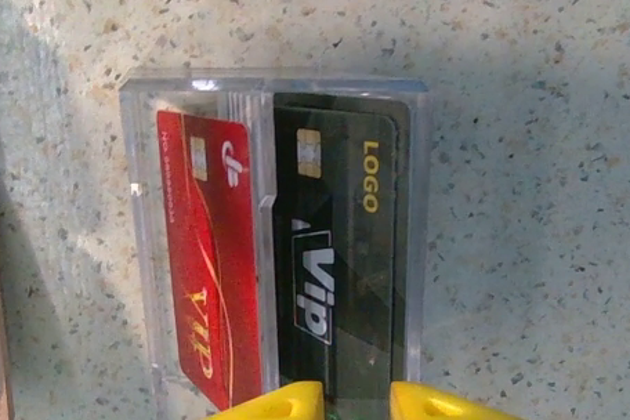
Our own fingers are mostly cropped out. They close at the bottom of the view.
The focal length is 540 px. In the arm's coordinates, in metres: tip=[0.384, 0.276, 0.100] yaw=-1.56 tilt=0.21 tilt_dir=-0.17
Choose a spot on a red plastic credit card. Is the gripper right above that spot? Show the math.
Red plastic credit card: pixel (213, 256)
Where the gripper would land: (350, 321)
Error right in the picture ≈ -0.036 m
Error up in the picture ≈ 0.009 m
Picture right, in the arm's axes = (cos(yaw), sin(yaw)) = (cos(-1.56), sin(-1.56)) = (0.011, -1.000)
Picture up, in the arm's axes = (-sin(yaw), cos(yaw)) = (1.000, 0.011)
Move = error right * picture right + error up * picture up = -0.036 * (0.011, -1.000) + 0.009 * (1.000, 0.011) = (0.009, 0.036) m
Goal = tip + move = (0.384, 0.276) + (0.009, 0.036) = (0.393, 0.312) m
Length of the move = sqrt(0.009^2 + 0.036^2) = 0.037 m
Lined up (within 0.02 m)? 0.037 >= 0.02, so no
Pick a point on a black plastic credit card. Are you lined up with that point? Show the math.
Black plastic credit card: pixel (340, 256)
Where the gripper would land: (350, 321)
Error right in the picture ≈ -0.003 m
Error up in the picture ≈ 0.014 m
Picture right, in the arm's axes = (cos(yaw), sin(yaw)) = (cos(-1.56), sin(-1.56)) = (0.011, -1.000)
Picture up, in the arm's axes = (-sin(yaw), cos(yaw)) = (1.000, 0.011)
Move = error right * picture right + error up * picture up = -0.003 * (0.011, -1.000) + 0.014 * (1.000, 0.011) = (0.014, 0.003) m
Goal = tip + move = (0.384, 0.276) + (0.014, 0.003) = (0.398, 0.279) m
Length of the move = sqrt(0.014^2 + 0.003^2) = 0.014 m
Lined up (within 0.02 m)? 0.014 < 0.02, so yes
